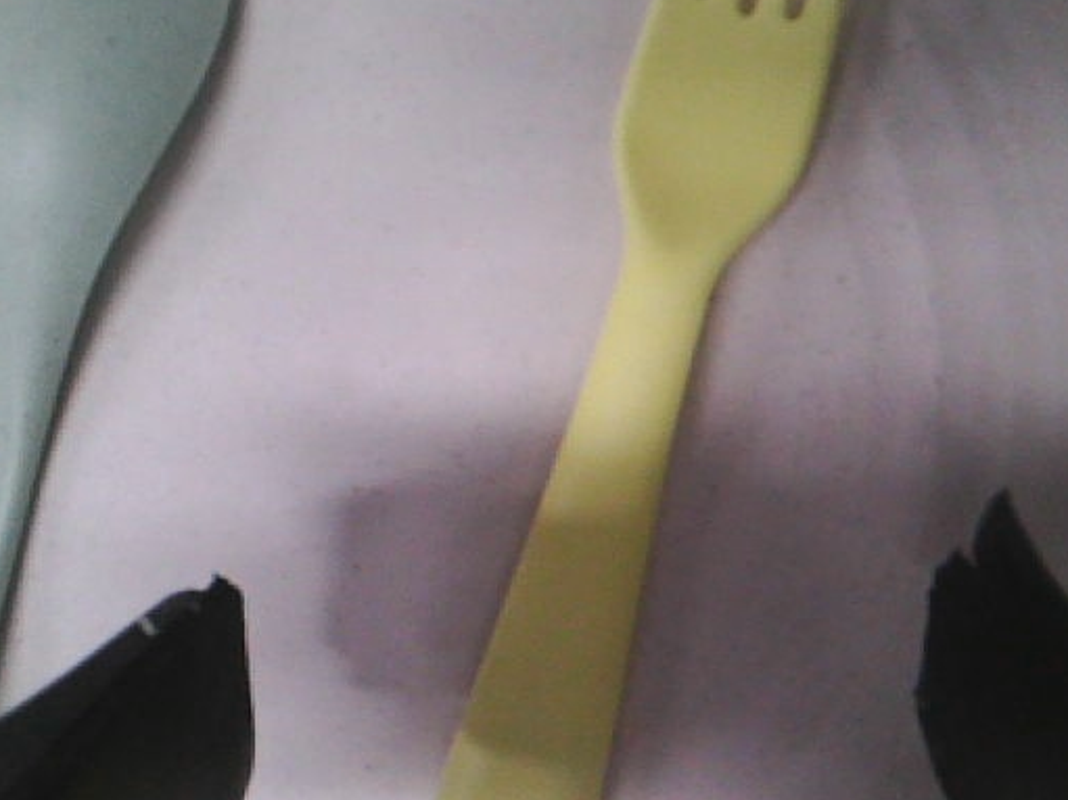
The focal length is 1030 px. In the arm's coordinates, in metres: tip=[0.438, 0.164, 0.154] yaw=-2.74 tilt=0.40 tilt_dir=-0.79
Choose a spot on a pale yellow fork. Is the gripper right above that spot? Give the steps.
Pale yellow fork: at (726, 82)
Spot straight below the gripper: (601, 623)
Error right in the image ~ 0.018 m
Error up in the image ~ 0.068 m
Image right, in the arm's axes = (cos(yaw), sin(yaw)) = (cos(-2.74), sin(-2.74)) = (-0.920, -0.391)
Image up, in the arm's axes = (-sin(yaw), cos(yaw)) = (0.391, -0.920)
Move = error right * image right + error up * image up = 0.018 * (-0.920, -0.391) + 0.068 * (0.391, -0.920) = (0.010, -0.070) m
Target = tip + move = (0.438, 0.164) + (0.010, -0.070) = (0.448, 0.094) m
Distance to move = sqrt(0.010**2 + (-0.070)**2) = 0.071 m
Lined up (within 0.02 m)? 0.071 >= 0.02, so no
